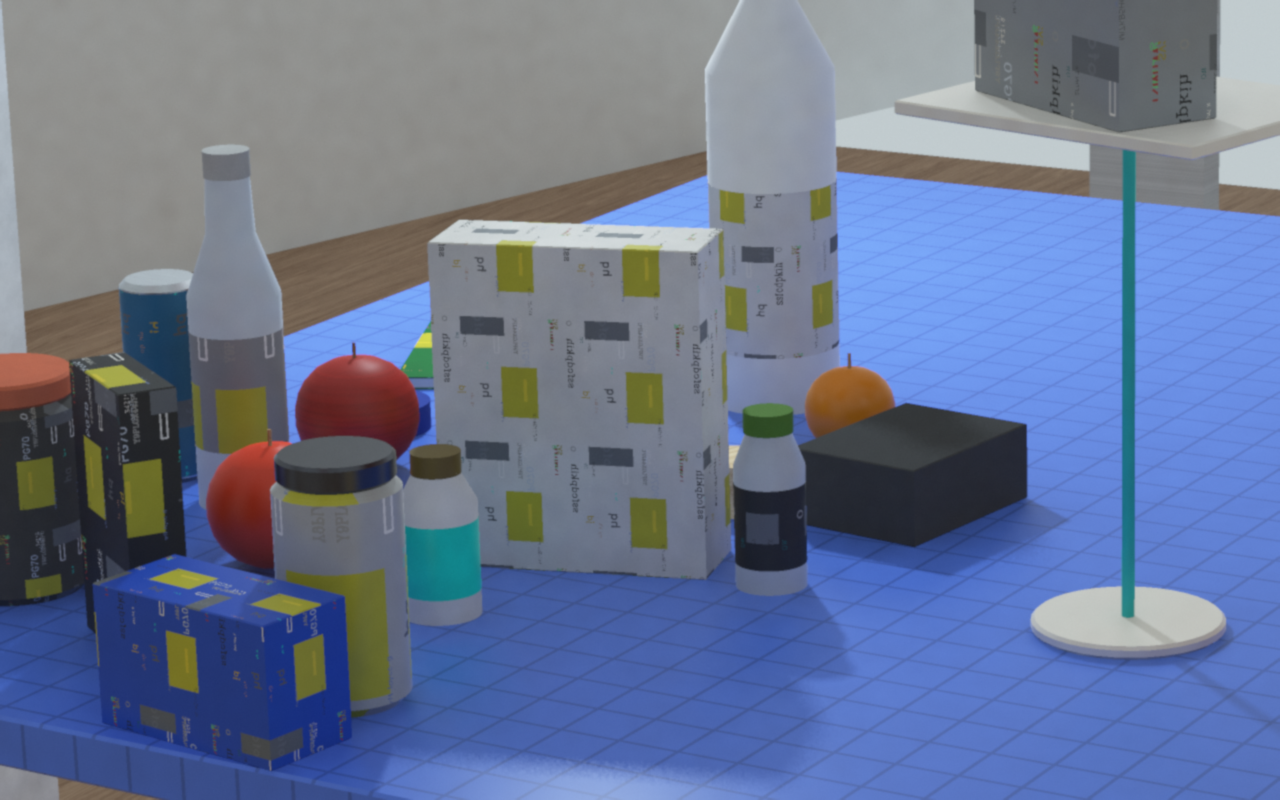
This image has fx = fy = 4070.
Measured from the camera, the box near (223, 661) is 2.2 m away.
The bottle near (769, 504) sits 2.4 m from the camera.
Along the camera's viewing axis, the spot at (169, 595) is 2.2 m out.
The segment joining the bottle near (769, 504) and the box near (223, 661) has a length of 0.4 m.
